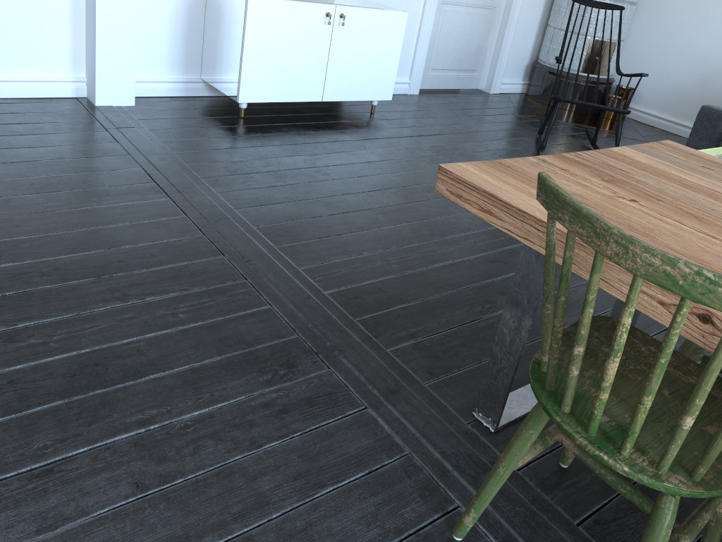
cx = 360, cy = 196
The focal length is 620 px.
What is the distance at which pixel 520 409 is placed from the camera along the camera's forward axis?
1729 millimetres

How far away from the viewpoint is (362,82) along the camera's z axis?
4.20 metres

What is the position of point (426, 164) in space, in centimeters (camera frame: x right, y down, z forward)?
(38, -19, 362)

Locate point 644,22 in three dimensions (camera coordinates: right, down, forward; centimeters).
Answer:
(261, -160, 572)

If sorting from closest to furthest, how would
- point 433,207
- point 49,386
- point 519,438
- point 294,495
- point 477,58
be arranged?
point 519,438 < point 294,495 < point 49,386 < point 433,207 < point 477,58

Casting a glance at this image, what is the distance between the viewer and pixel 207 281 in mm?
2087

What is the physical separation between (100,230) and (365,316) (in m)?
1.03

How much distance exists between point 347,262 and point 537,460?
1022 millimetres

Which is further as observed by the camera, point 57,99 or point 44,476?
point 57,99

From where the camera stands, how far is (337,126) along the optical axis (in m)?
4.01

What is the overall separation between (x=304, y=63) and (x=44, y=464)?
9.57ft

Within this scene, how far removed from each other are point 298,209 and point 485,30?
355cm

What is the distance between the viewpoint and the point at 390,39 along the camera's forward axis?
4.20m

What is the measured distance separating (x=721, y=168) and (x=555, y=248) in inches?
35.9

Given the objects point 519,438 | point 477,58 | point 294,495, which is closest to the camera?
point 519,438

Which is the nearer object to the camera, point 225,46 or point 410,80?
point 225,46

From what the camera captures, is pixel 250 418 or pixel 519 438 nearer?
pixel 519 438

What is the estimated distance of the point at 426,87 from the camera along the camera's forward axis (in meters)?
5.44

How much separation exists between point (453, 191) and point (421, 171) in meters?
2.17

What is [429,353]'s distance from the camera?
6.31 ft

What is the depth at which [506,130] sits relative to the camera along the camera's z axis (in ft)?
15.3

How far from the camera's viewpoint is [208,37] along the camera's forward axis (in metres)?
3.92

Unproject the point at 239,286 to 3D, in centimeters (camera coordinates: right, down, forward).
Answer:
(-41, 30, 209)
